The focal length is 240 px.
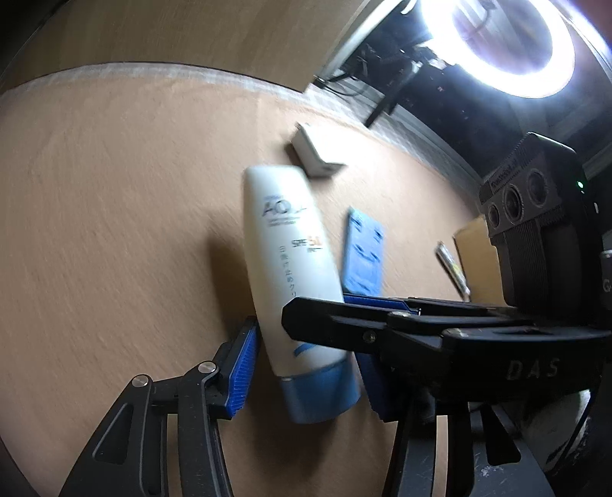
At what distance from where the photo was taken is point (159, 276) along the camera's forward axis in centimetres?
11.2

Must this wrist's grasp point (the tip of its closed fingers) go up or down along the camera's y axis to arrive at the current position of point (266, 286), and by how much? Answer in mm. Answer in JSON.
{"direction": "up", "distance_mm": 23}

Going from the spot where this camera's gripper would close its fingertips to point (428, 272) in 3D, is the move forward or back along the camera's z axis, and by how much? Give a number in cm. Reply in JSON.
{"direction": "forward", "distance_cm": 11.7}

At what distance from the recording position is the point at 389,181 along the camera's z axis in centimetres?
28.3

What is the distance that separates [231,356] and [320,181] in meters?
0.17

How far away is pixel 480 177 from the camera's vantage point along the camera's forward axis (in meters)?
0.81

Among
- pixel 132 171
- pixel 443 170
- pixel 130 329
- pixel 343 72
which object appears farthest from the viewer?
pixel 443 170

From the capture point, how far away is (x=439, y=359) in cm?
5.4

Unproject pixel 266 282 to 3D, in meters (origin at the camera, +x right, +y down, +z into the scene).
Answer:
(-0.018, 0.010, 0.107)

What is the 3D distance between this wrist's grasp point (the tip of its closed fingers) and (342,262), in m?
0.07

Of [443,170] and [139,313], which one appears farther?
[443,170]

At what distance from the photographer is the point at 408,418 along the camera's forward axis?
5.4cm

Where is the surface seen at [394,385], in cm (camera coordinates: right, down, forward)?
(3.2, 4.5, 7.1)

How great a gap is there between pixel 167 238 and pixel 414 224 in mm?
265

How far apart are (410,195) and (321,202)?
0.572 ft

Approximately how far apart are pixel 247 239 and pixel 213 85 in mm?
217

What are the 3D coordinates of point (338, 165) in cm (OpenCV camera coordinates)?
(3.1, -8.7, 20.5)

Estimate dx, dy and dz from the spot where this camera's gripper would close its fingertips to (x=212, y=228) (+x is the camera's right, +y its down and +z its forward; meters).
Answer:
(-0.058, -0.055, 0.009)

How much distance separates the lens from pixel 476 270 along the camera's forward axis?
28.2 centimetres

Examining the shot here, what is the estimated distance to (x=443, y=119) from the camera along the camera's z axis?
51.8cm

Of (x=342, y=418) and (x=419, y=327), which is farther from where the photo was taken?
(x=342, y=418)

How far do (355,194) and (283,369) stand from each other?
185 mm

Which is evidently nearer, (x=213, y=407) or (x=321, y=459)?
(x=213, y=407)

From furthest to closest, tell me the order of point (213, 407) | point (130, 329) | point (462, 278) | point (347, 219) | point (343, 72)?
point (343, 72) > point (462, 278) > point (347, 219) > point (130, 329) > point (213, 407)

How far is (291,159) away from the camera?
202 mm

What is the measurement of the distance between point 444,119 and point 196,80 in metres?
0.67

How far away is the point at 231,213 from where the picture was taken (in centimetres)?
15.0
